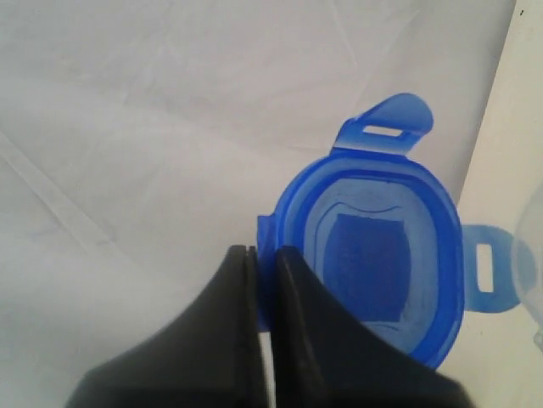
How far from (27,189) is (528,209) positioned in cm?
54.1

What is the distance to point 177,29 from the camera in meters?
0.528

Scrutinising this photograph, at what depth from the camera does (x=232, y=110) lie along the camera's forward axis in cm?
52.5

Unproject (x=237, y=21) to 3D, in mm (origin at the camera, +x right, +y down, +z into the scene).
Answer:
(-41, -208, 534)

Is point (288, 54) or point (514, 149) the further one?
point (288, 54)

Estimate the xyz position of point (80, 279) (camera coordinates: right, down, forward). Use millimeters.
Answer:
(-223, 111, 496)

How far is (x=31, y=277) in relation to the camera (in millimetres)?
491

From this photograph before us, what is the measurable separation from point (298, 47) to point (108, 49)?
23.7 centimetres

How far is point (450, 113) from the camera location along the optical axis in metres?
0.544

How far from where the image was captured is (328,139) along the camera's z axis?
53.1 cm

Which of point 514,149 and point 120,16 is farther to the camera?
point 120,16

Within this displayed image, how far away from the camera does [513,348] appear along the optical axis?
14.25 inches

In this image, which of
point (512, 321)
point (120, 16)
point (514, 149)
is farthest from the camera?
point (120, 16)

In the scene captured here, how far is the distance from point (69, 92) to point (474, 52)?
1.698ft

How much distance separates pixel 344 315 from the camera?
8.4cm

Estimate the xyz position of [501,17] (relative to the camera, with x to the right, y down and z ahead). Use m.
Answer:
(0.306, -0.222, 0.559)

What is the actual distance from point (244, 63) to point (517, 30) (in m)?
0.342

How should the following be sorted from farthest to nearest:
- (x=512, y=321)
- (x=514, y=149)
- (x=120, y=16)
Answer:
1. (x=120, y=16)
2. (x=514, y=149)
3. (x=512, y=321)

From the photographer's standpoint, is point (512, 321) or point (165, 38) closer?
point (512, 321)

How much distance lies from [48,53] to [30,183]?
15.8 centimetres

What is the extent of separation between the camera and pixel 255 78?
1.740ft

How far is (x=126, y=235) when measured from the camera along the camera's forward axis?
50.4 cm

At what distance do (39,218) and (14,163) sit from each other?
7.2 cm
